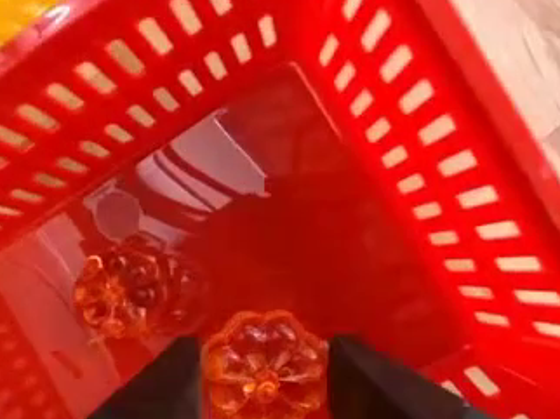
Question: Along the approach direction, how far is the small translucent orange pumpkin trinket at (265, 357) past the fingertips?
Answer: 0.016 m

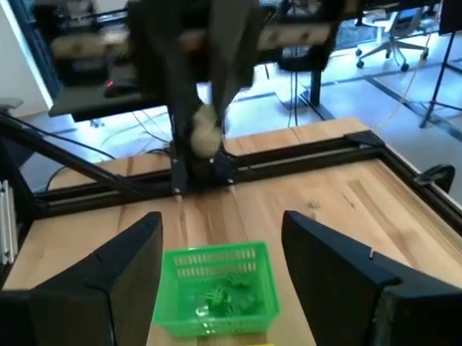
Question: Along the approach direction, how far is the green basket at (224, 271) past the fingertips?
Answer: 0.288 m

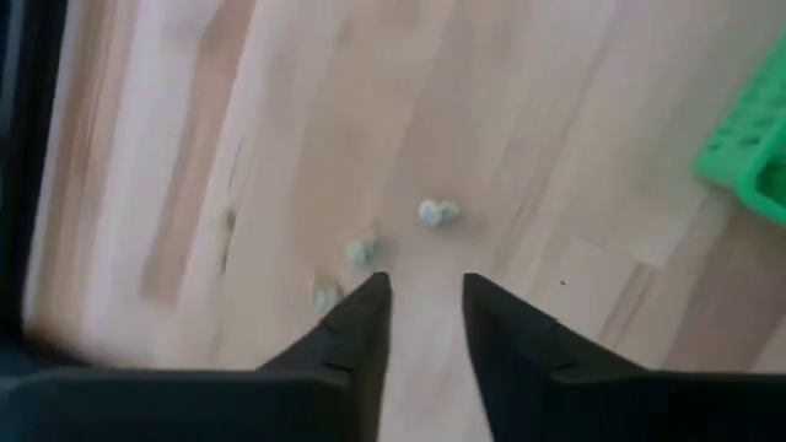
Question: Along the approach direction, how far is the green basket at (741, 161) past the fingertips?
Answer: 0.027 m

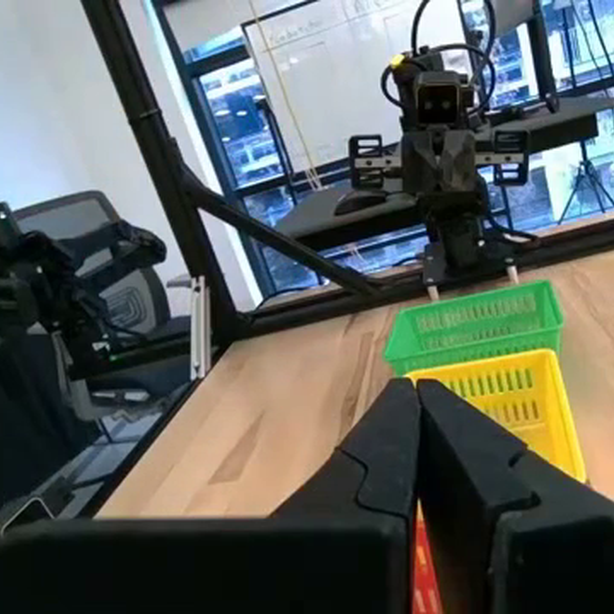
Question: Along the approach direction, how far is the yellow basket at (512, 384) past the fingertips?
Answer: 0.269 m

